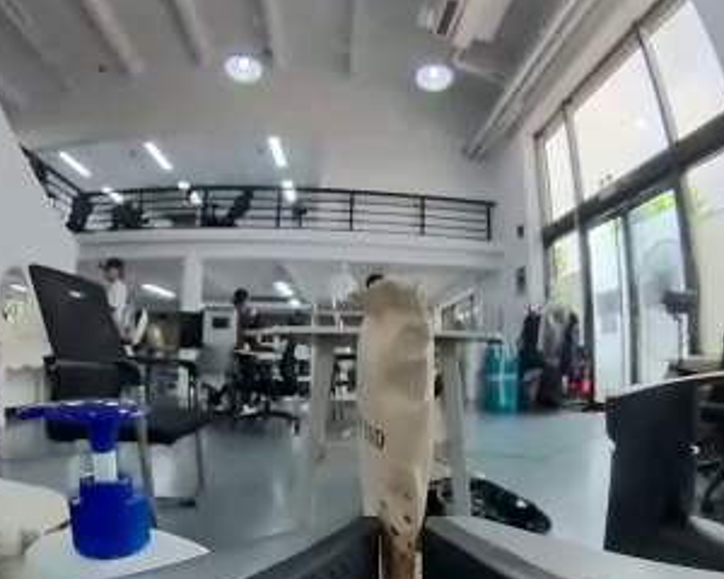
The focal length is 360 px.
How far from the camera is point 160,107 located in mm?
5525

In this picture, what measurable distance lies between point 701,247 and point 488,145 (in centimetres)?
401.2

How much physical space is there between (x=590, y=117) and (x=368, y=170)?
3300 millimetres

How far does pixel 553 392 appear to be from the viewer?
3.910 metres

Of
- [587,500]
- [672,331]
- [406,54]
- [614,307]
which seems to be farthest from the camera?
[406,54]

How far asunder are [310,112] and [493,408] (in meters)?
5.239

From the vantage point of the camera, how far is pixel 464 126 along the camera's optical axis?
5.966 meters

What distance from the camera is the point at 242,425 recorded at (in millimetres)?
3428

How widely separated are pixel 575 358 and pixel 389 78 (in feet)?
16.743

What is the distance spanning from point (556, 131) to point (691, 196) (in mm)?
2745

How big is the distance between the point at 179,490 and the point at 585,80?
18.835 feet

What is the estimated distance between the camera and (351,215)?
18.739ft

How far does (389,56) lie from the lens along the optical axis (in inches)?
209.20

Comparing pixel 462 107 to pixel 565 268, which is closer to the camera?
pixel 565 268

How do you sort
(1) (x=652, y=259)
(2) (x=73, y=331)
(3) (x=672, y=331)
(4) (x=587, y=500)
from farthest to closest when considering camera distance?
(1) (x=652, y=259) → (3) (x=672, y=331) → (4) (x=587, y=500) → (2) (x=73, y=331)

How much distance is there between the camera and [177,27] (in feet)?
15.931

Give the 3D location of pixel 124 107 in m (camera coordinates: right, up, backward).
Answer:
(-4.013, 3.152, -5.467)

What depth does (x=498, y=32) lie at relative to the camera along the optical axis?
14.343 ft

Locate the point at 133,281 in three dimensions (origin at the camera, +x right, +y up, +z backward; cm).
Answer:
(-404.2, 23.2, -603.5)

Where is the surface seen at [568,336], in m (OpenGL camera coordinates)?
(2.406, -0.508, -3.840)

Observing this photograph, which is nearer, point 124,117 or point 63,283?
point 63,283

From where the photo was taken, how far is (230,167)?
5.971 m

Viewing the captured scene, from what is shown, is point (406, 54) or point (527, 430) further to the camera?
point (406, 54)
